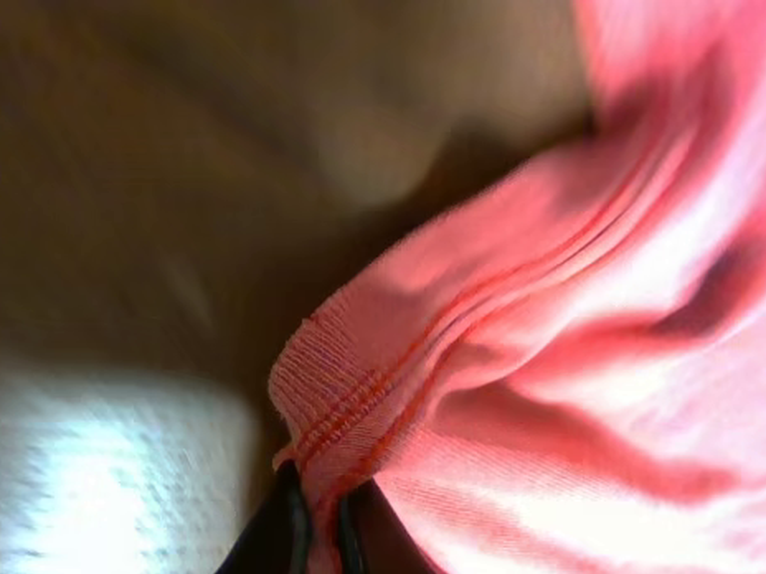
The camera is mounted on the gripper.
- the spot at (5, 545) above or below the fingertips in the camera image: below
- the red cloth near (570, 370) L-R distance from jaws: right by 6 cm
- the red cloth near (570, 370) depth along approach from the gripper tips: 4 cm
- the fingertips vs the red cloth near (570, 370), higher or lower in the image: lower
